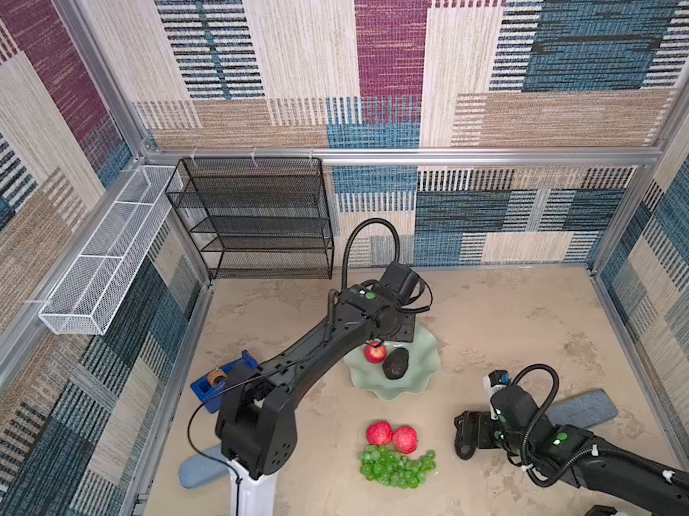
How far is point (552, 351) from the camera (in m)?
1.05
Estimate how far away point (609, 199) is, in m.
1.10
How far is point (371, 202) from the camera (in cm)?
110.1
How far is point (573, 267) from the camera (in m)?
1.26
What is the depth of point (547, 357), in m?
1.03
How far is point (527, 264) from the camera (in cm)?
127.2
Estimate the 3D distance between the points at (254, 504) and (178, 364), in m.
0.65
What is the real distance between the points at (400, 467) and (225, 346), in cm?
55.9
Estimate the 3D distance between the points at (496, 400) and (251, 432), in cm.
39.8
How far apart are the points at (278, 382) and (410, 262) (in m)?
0.82
